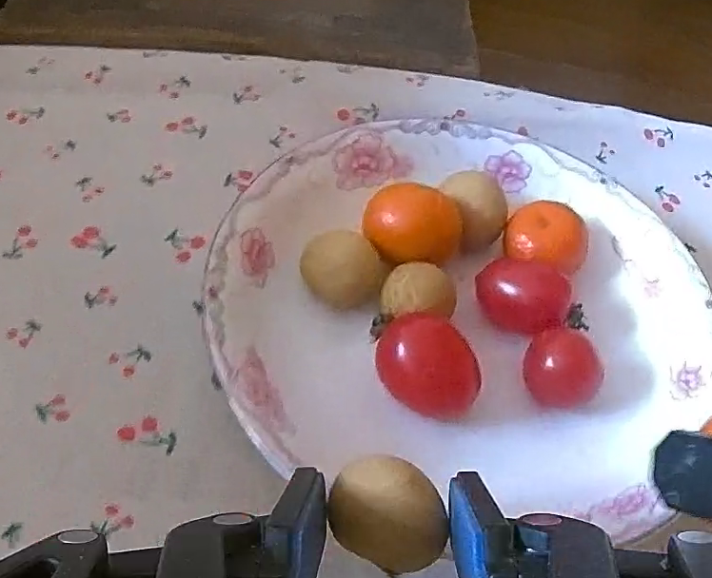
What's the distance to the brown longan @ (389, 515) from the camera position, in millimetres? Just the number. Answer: 135
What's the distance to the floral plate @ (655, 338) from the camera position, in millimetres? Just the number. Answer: 253
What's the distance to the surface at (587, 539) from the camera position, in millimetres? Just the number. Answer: 94
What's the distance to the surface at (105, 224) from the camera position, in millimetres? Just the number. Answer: 271
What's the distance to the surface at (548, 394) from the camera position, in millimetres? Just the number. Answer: 226
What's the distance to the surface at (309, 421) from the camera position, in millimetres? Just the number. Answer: 219
